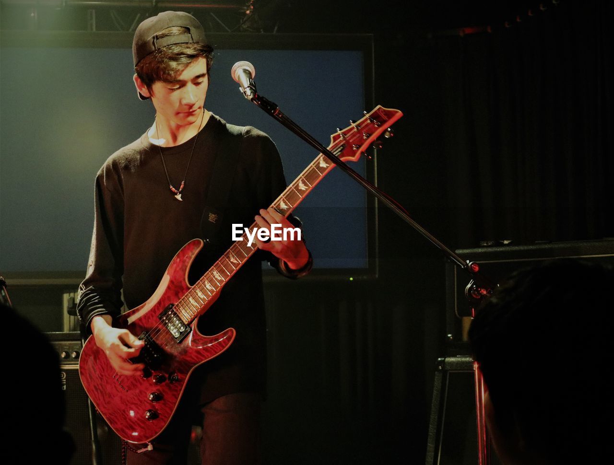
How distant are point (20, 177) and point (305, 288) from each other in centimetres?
159

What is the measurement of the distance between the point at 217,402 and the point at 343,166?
43.0 inches

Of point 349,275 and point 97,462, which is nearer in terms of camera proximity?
point 97,462

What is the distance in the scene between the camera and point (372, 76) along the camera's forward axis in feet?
10.5

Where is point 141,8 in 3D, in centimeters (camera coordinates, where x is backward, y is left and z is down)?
(-319, 86, -117)

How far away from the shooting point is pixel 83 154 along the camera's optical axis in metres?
3.12

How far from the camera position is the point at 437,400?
280 cm

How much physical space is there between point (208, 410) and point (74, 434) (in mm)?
707

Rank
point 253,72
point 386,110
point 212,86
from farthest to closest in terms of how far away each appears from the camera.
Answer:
point 212,86 → point 386,110 → point 253,72

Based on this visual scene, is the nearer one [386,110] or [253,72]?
[253,72]

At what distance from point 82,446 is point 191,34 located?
189 centimetres

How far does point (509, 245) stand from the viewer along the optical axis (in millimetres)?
2785

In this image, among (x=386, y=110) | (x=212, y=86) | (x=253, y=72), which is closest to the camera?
(x=253, y=72)

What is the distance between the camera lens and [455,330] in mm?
2854

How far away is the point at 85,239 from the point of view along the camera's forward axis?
310 centimetres

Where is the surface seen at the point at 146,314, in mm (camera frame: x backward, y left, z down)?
(-2482, 649, 331)

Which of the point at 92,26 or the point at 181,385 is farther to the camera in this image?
the point at 92,26

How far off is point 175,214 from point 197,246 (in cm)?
27

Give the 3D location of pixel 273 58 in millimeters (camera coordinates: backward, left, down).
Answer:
(-3150, 174, -896)

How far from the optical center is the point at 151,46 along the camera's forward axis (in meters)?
2.78

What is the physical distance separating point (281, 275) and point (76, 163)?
1201 millimetres

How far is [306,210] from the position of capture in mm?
3168

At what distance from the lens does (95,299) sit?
262 cm
